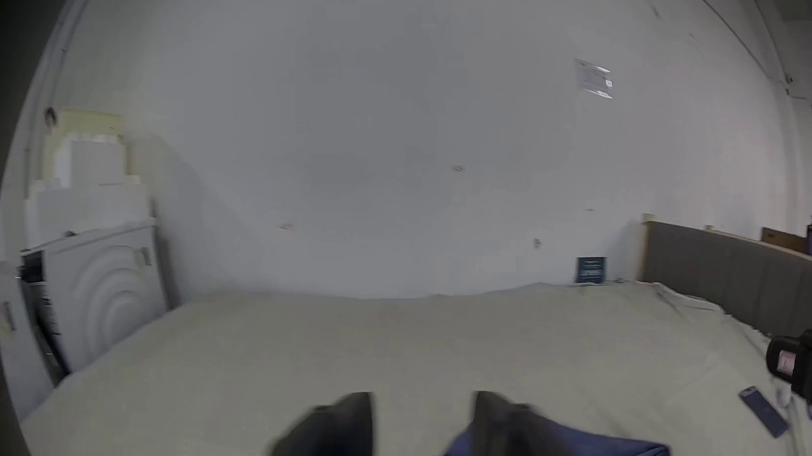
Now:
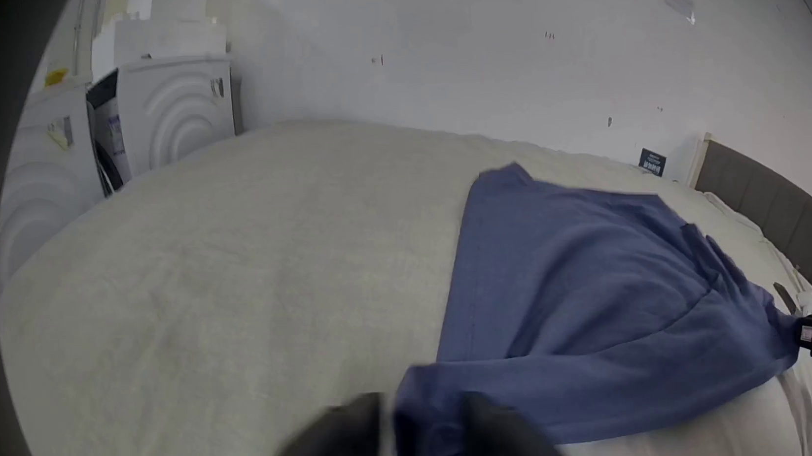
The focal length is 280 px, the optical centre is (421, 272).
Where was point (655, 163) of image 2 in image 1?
[593, 267]
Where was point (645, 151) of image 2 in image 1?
[580, 260]
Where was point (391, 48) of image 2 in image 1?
[299, 212]
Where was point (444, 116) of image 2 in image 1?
[360, 280]
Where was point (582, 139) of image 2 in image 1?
[510, 271]
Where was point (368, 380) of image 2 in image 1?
out of view
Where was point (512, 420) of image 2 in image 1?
on the gripper
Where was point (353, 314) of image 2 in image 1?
out of view
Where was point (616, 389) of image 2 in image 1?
out of view
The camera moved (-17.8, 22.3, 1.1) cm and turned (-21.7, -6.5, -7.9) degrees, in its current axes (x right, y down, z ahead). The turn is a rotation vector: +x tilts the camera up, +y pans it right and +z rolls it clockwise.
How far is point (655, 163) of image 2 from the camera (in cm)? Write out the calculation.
In image 1: (593, 267)
Lens distortion: too large to triangulate
Depth ≈ 98.0 cm
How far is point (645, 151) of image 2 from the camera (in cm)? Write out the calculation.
In image 1: (580, 260)
Lens distortion: too large to triangulate
Depth ≈ 95.9 cm
